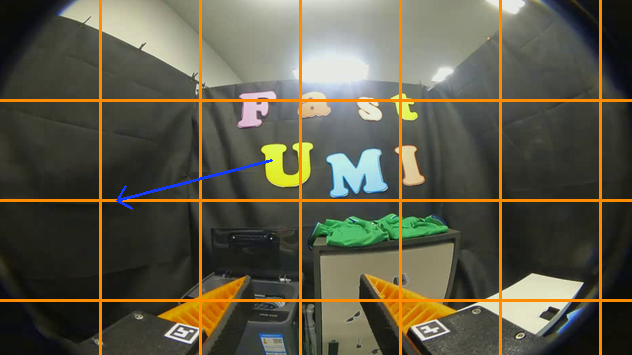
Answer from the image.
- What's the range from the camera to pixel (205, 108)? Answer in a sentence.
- Its depth is about 1.32 meters.
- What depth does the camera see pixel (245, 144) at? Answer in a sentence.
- It's about 1.35 meters away.
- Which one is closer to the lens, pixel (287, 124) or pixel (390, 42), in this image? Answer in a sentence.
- The nearer one is pixel (287, 124).
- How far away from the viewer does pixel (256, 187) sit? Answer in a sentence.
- Its depth is about 1.30 meters.
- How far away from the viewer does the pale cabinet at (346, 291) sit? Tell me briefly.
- 0.50 meters.
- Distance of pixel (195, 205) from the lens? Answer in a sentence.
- I'd say 1.15 meters.
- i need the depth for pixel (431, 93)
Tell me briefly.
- Looks like 1.52 meters.
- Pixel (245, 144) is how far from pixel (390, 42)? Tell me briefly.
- Roughly 2.54 meters.
